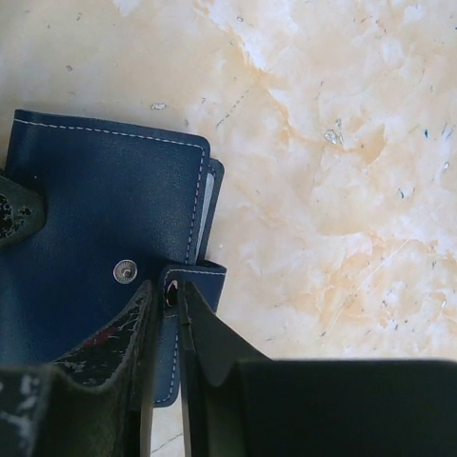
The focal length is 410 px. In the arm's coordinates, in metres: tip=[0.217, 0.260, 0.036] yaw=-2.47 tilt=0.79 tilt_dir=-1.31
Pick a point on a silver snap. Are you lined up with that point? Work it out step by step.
Silver snap: pixel (125, 271)
Where the gripper would land, going straight down: (166, 285)
Offset right in the image ≈ -0.014 m
Offset up in the image ≈ 0.006 m
Image right, in the arm's axes = (cos(yaw), sin(yaw)) = (cos(-2.47), sin(-2.47)) = (-0.783, -0.622)
Image up, in the arm's axes = (-sin(yaw), cos(yaw)) = (0.622, -0.783)
Move = offset right × image right + offset up × image up = -0.014 × (-0.783, -0.622) + 0.006 × (0.622, -0.783) = (0.015, 0.004) m
Goal = tip + move = (0.217, 0.260) + (0.015, 0.004) = (0.232, 0.264) m
Distance to move = √(0.015² + 0.004²) = 0.016 m
Lined up (within 0.02 m)? 0.016 < 0.02, so yes
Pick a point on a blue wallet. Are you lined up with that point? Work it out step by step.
Blue wallet: pixel (128, 178)
Where the gripper would land, going straight down: (166, 285)
Offset right in the image ≈ -0.013 m
Offset up in the image ≈ 0.040 m
Image right, in the arm's axes = (cos(yaw), sin(yaw)) = (cos(-2.47), sin(-2.47)) = (-0.783, -0.622)
Image up, in the arm's axes = (-sin(yaw), cos(yaw)) = (0.622, -0.783)
Move = offset right × image right + offset up × image up = -0.013 × (-0.783, -0.622) + 0.040 × (0.622, -0.783) = (0.035, -0.023) m
Goal = tip + move = (0.217, 0.260) + (0.035, -0.023) = (0.252, 0.237) m
Distance to move = √(0.035² + (-0.023)²) = 0.042 m
Lined up (within 0.02 m)? 0.042 ≥ 0.02, so no
